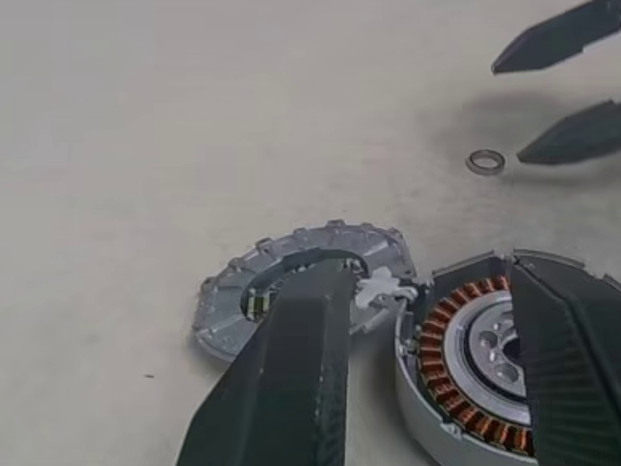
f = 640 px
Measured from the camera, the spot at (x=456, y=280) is 8 in away.
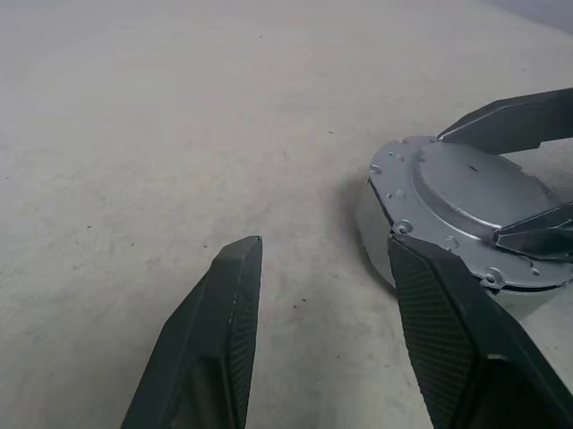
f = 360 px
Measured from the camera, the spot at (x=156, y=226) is 6 in away.
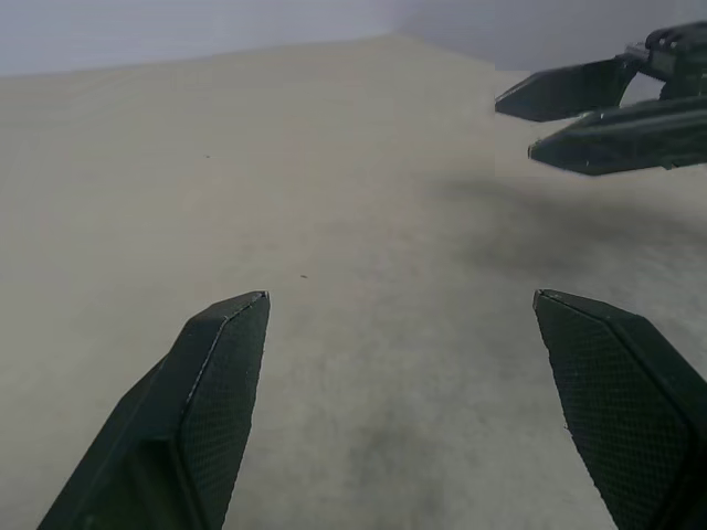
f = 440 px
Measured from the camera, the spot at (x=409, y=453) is 6 in away.
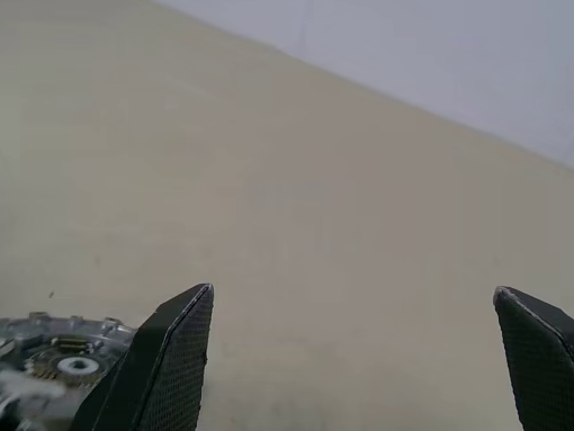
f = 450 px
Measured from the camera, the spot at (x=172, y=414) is 3 in away.
